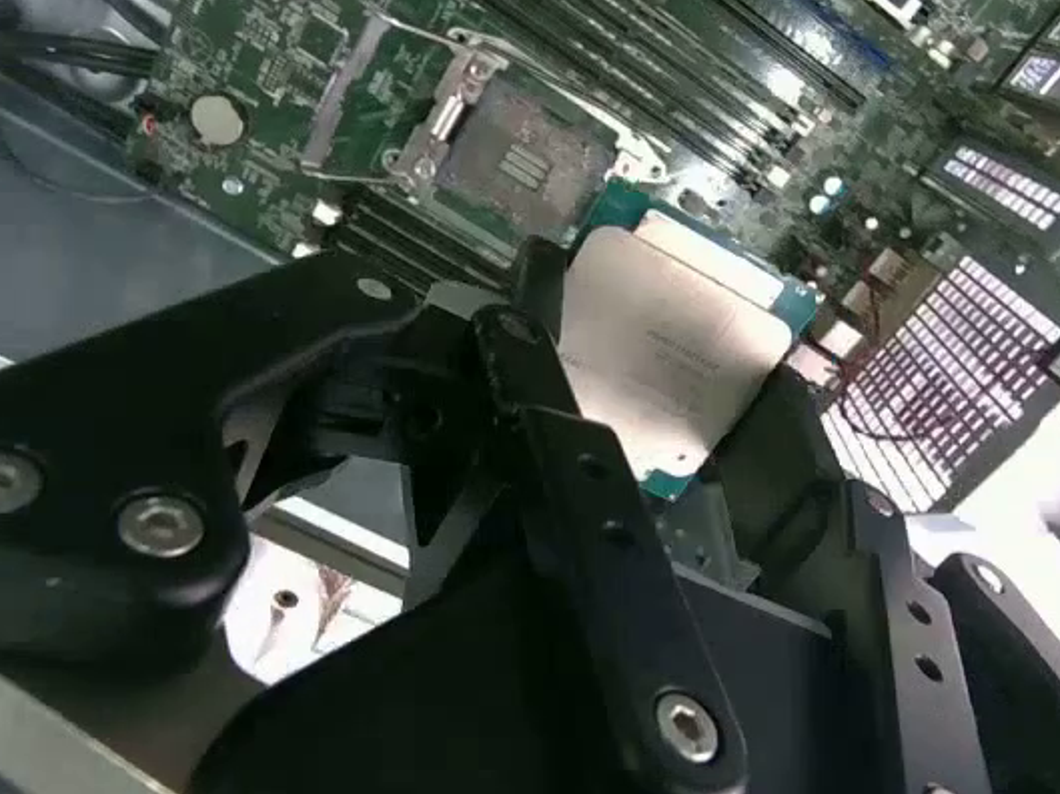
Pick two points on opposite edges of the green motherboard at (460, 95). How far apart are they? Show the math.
Real size ≈ 31.7 cm
Endpoints: (145, 95), (988, 95)
Apparent size = 988 − 145 = 843 px
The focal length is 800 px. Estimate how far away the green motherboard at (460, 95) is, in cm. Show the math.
Depth = focal length × real size / apparent size = 800 × 31.7 / 843 = 30.1 cm
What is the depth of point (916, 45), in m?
0.25
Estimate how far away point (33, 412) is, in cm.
6.4
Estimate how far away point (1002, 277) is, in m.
0.29
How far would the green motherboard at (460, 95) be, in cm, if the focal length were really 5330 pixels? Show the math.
Depth = focal length × real size / apparent size = 5330 × 31.7 / 843 = 200.4 cm
